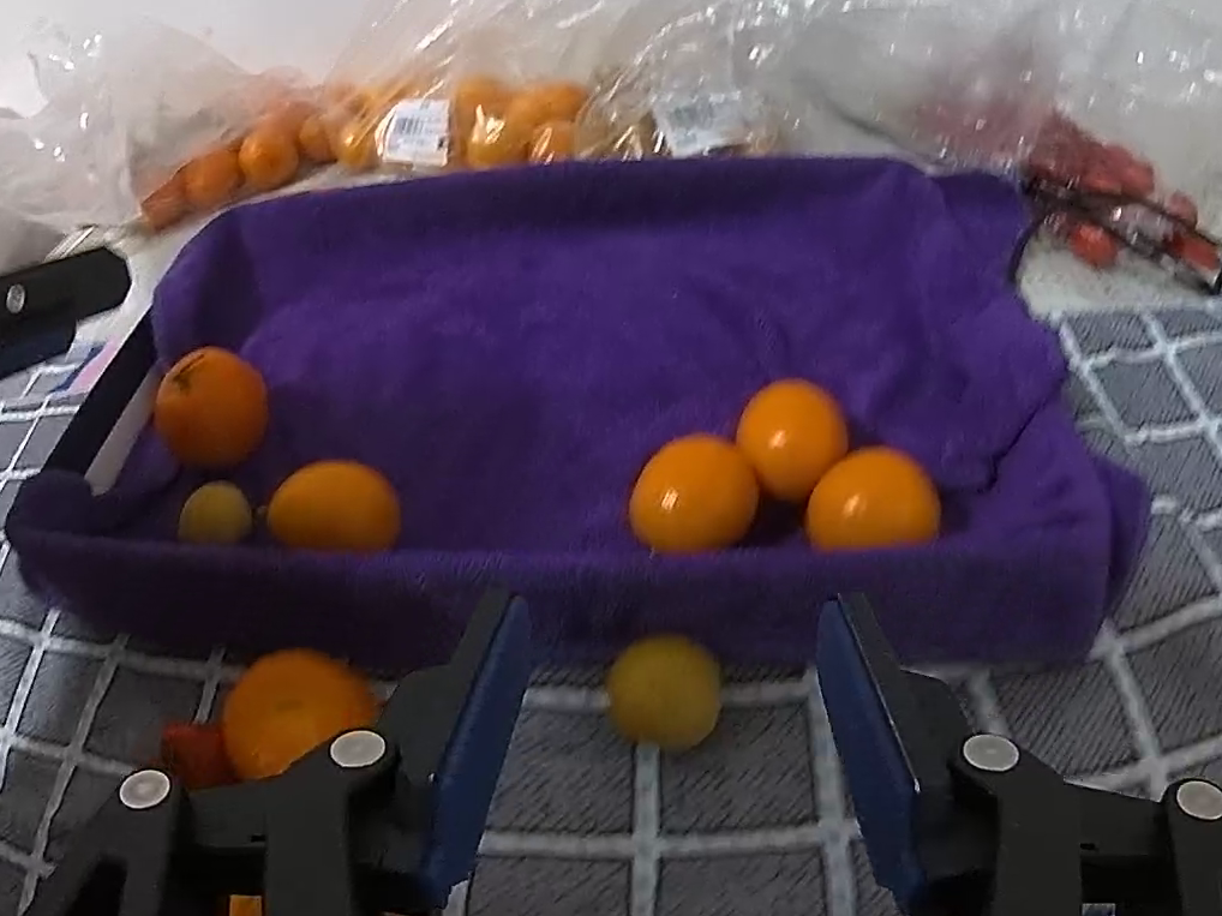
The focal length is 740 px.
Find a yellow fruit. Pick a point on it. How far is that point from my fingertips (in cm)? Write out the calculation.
Where the fingertips would meet: at (680, 627), depth ≈ 12.9 cm
Yellow fruit: at (664, 692), depth ≈ 15.5 cm
Ahead = object depth - fingertip depth = 15.5 - 12.9 = 2.6 cm
Right of the fingertips ≈ -0.3 cm
Down from the fingertips ≈ 2.2 cm
Straight-line distance = √(ahead² + right² + down²) = √(2.6² + (-0.3)² + 2.2²) = 3.4 cm
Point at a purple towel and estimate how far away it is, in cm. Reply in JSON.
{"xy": [540, 277], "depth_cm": 30.1}
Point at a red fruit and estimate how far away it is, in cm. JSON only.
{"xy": [192, 752], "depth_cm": 14.1}
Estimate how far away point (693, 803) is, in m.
0.15
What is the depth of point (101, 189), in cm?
31.3
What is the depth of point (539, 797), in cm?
15.7
